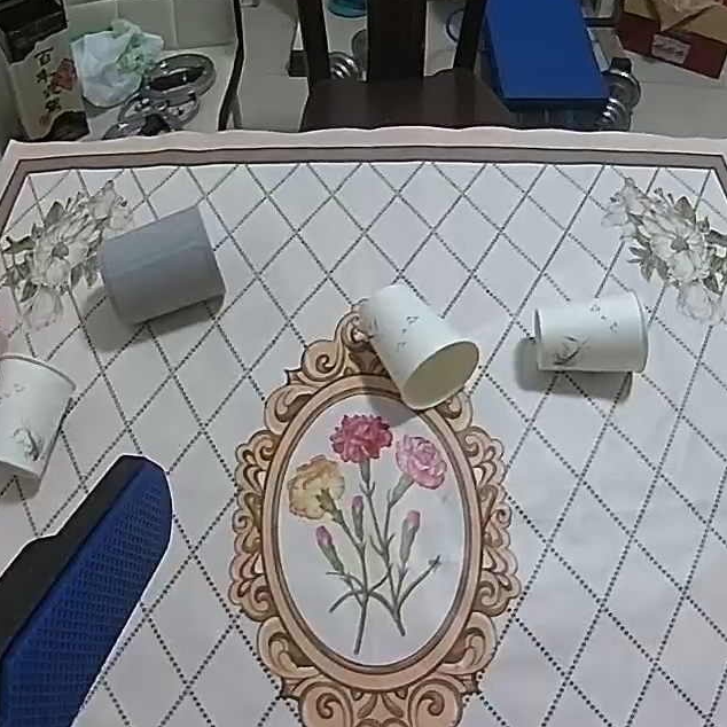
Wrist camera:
From the camera's spot, on which side of the white paper cup @ (430, 362) should I tell someone to look for the grey cup @ (157, 270), right or left?
Answer: Left
Of two statements, 'the grey cup @ (157, 270) is left of the centre' and 'the grey cup @ (157, 270) is right of the centre', which is true, the first or the second?
Answer: The first
